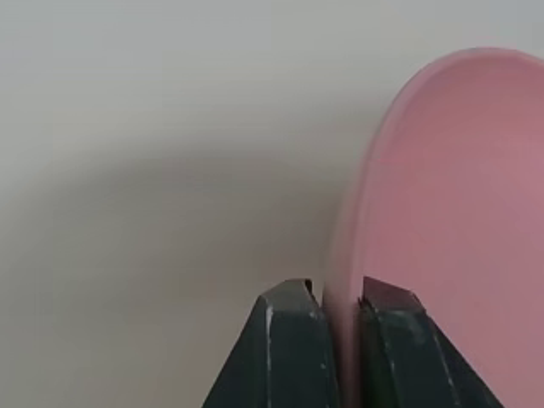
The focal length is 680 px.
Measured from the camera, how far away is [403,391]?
0.07 metres

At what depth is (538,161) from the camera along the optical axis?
0.625 feet

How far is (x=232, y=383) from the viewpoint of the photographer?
0.231 ft

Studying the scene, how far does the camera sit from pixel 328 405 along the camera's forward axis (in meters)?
0.07

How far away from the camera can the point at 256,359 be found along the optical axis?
0.238 ft
